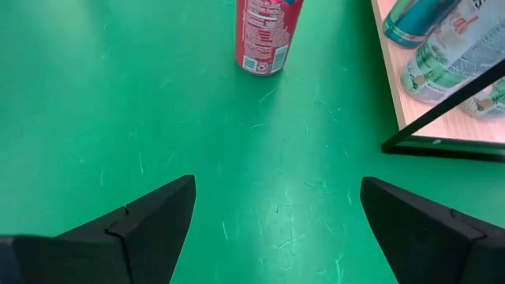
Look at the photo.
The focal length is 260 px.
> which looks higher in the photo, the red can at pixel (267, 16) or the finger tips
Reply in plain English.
The red can at pixel (267, 16) is higher in the photo.
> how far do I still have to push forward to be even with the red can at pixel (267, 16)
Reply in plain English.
To be level with the red can at pixel (267, 16), the gripper must still advance 17.4cm.
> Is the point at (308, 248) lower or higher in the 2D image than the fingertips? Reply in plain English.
In the 2D image, the point at (308, 248) appears lower than the fingertips.
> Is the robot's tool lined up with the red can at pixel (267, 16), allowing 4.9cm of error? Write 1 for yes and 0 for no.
0
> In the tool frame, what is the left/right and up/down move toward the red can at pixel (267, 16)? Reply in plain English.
To line the gripper up with the red can at pixel (267, 16) in its own frame, it should move 0.1cm to the right and 8.3cm up.
